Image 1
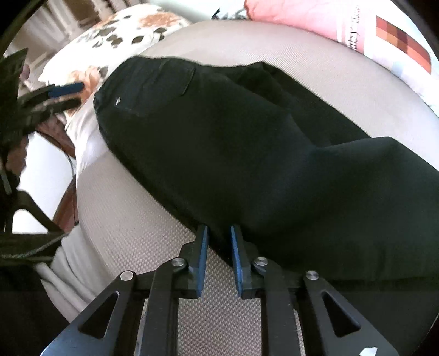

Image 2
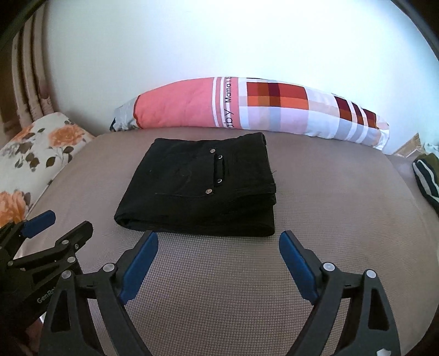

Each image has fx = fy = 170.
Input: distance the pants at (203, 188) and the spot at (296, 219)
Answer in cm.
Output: 15.7
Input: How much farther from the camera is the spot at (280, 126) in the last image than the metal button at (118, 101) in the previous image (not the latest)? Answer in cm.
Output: 22.0
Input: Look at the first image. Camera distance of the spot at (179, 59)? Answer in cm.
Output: 21.7
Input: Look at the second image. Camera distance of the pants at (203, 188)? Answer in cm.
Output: 26.3
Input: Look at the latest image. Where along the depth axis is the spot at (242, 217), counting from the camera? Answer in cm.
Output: 23.3
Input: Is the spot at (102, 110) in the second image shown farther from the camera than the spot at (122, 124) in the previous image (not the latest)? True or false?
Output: True.
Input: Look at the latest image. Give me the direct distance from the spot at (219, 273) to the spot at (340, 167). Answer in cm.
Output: 37.0
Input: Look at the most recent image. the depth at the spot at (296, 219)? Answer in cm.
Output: 25.0
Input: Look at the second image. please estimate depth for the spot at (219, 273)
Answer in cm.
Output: 19.9
